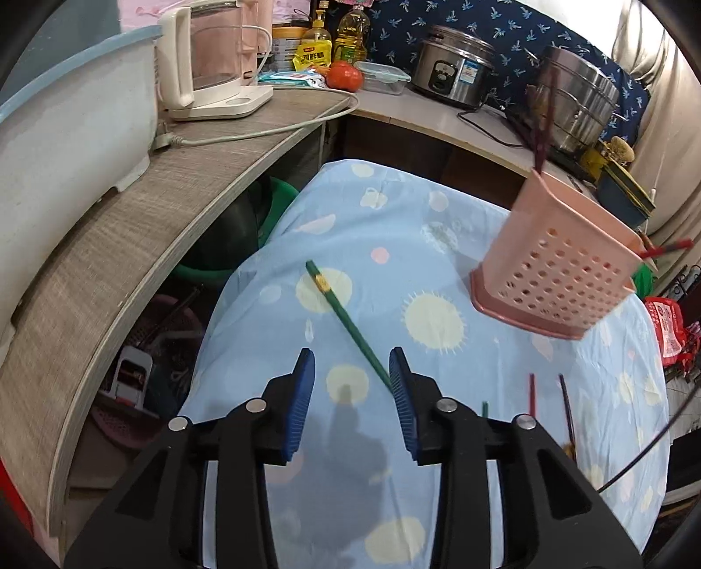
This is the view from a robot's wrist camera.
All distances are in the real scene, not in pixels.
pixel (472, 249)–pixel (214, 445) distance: 13 in
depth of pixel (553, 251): 7 in
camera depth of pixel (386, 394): 8 in
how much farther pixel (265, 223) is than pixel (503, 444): 22 in
